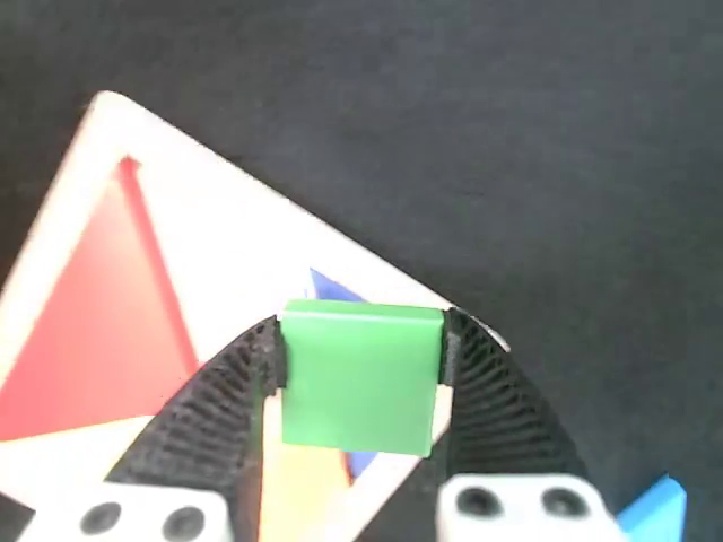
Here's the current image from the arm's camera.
How far is pixel column 351, row 330 from where the picture was taken?
Answer:
12.0 centimetres
In this picture, how far from the camera is pixel column 287, row 329?
Answer:
12.2 centimetres
the depth at pixel column 612, row 244?
Answer:
14.5 centimetres
What is the Euclidean distance between pixel column 377, row 150 and pixel column 351, row 330?
Answer:
4.8 centimetres
What's the depth of pixel column 377, row 150 in this frame?
Answer:
13.5 centimetres
Please report the distance between the lens and pixel column 262, row 208.
Answer:
13.6 centimetres
I'd like to know the distance between pixel column 612, row 244 and pixel column 262, row 208.
Answer:
9.8 centimetres
So how far is pixel column 287, row 329 from pixel column 258, row 251?
Answer:
2.8 centimetres
